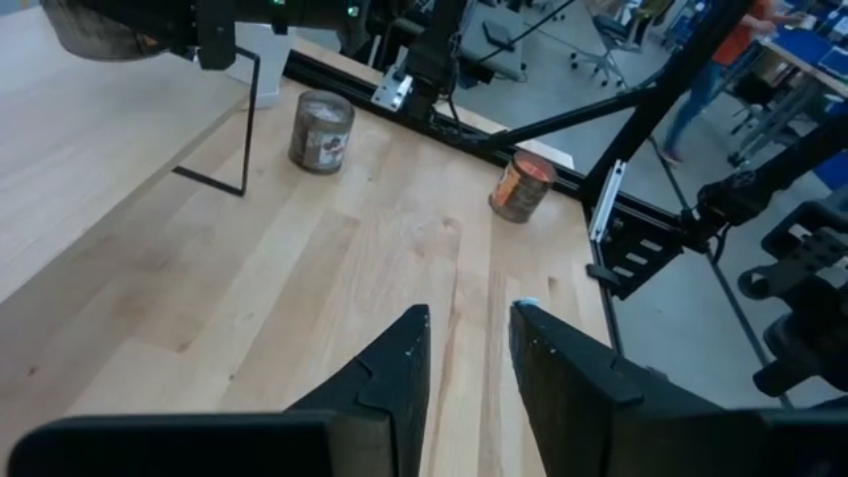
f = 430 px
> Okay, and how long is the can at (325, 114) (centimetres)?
11.1
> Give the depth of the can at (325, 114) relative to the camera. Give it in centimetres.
55.1
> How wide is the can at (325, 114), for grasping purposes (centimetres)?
7.2
